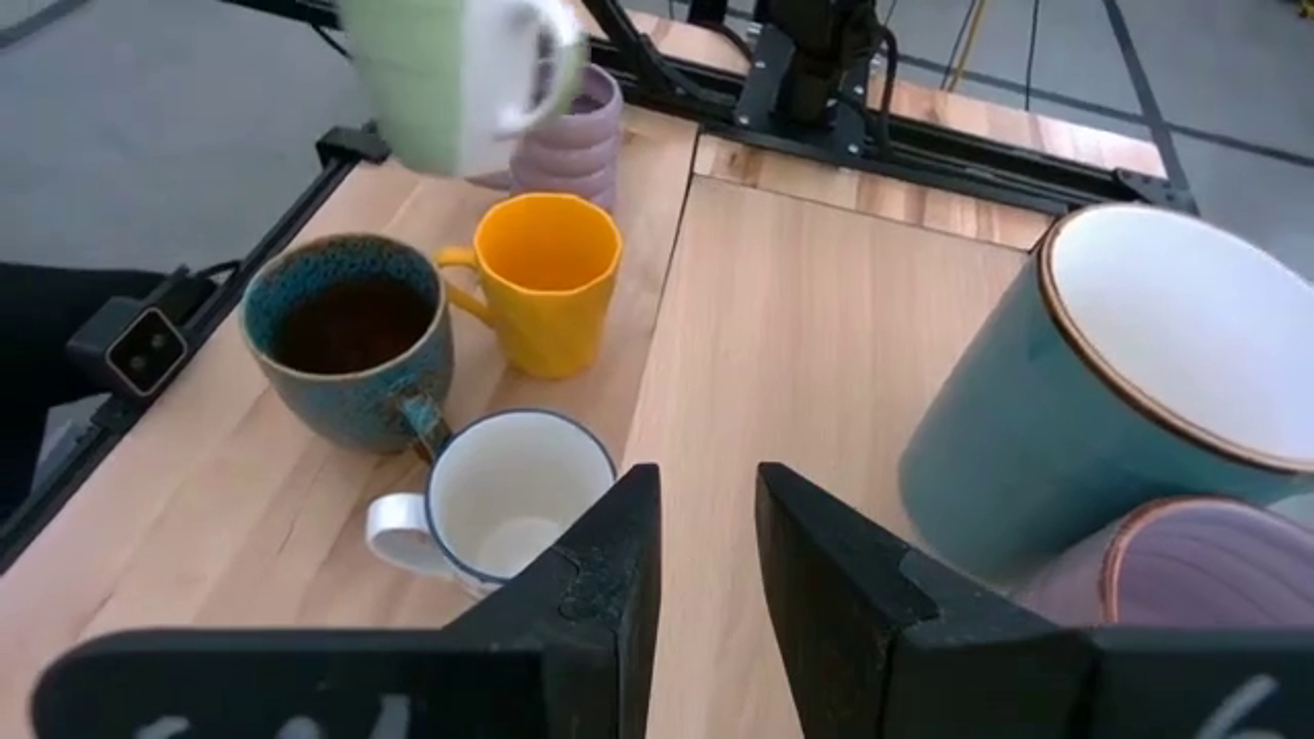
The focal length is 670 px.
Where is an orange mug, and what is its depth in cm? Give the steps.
Position in the image: (545, 255)
Opposite edges: (487, 214), (601, 332)
Span in the image = sqrt((601 - 487)^2 + (332 - 214)^2) = 164 px
Real span: about 10.2 cm
Distance = focal length * real span / span in the image = 670 * 10.2 / 164 = 41.7 cm
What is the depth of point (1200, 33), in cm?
286.2
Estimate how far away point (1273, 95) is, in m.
2.607
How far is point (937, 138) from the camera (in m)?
0.671
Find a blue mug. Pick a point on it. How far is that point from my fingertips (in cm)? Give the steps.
Where the fingertips would meet: pixel (716, 487), depth: about 10.9 cm
Blue mug: pixel (358, 278), depth: about 38.2 cm
Forward = object depth - fingertip depth = 38.2 - 10.9 = 27.3 cm
Right of the fingertips: about -17.9 cm
Down from the fingertips: about -7.4 cm
Total distance = sqrt(forward^2 + right^2 + down^2) = sqrt(27.3^2 + (-17.9)^2 + (-7.4)^2) = 33.5 cm
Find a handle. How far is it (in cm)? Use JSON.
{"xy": [518, 124], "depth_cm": 29.4}
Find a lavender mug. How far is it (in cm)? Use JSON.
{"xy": [1202, 563], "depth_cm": 17.5}
